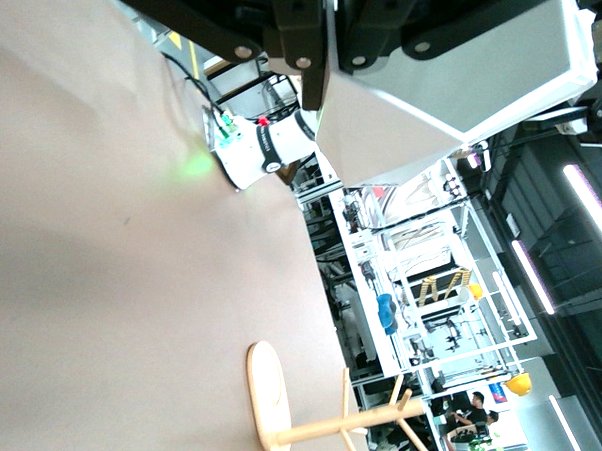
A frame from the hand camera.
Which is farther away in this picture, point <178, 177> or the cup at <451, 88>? Point <178, 177>.
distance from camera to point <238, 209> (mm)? 983 millimetres.
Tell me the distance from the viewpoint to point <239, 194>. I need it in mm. 1022 millimetres.
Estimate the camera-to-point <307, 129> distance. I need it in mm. 901 millimetres.
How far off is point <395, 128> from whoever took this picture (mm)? 142 millimetres.
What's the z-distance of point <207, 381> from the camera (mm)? 581 millimetres.
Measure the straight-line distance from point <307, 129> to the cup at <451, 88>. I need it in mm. 769 millimetres.
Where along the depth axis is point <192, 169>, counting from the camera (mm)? 805 millimetres.
